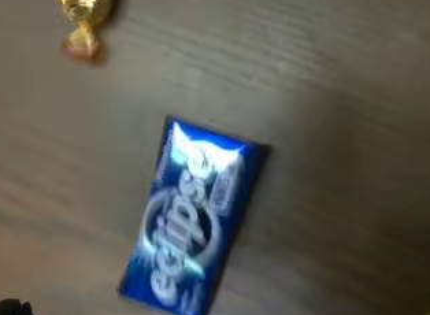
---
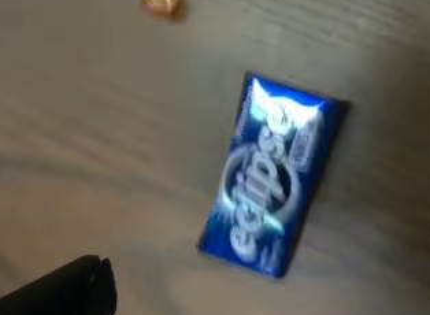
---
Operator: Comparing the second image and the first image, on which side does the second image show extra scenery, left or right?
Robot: left
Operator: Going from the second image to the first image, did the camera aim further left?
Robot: no
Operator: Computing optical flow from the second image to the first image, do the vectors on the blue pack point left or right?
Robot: left
